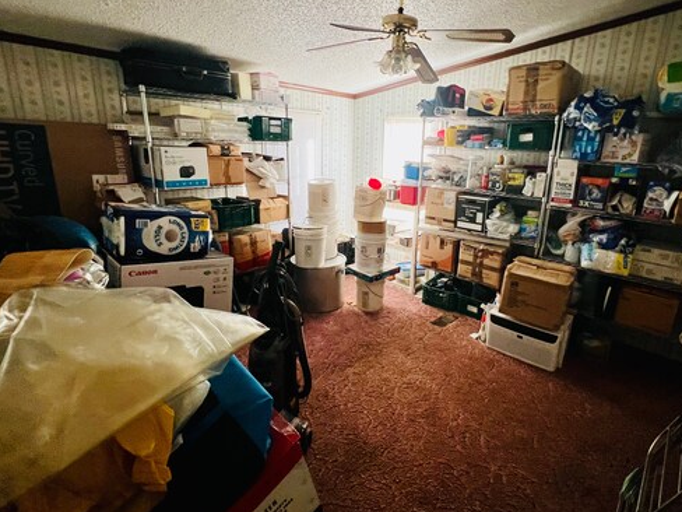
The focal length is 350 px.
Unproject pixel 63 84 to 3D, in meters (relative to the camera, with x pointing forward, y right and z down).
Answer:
(2.71, -1.97, -1.25)

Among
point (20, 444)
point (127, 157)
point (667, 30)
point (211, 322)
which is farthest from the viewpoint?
point (127, 157)

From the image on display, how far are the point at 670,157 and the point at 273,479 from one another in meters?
2.72

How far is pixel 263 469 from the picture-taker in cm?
90

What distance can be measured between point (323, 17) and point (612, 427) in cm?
303

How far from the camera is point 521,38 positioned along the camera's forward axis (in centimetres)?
262

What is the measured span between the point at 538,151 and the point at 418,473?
2.51 metres

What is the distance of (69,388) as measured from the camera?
638 mm

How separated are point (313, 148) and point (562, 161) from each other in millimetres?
2883

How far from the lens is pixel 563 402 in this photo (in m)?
2.03

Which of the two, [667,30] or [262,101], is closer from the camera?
[667,30]

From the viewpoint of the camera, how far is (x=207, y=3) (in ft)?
6.81

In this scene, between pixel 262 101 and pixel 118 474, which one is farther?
pixel 262 101

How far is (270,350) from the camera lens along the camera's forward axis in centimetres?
173

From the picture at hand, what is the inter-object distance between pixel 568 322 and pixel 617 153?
46.5 inches

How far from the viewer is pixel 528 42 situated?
2.70m

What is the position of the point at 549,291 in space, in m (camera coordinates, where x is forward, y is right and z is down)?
(2.21, 1.40, 0.23)

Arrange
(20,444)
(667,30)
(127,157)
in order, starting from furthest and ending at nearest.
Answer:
(127,157), (667,30), (20,444)

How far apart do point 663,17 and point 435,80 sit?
5.19 feet

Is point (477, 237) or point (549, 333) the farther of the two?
point (477, 237)

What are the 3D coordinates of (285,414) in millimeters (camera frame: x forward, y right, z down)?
(1759, -245, 749)

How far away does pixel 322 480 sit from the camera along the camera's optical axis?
1.66 m

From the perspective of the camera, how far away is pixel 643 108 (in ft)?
6.52
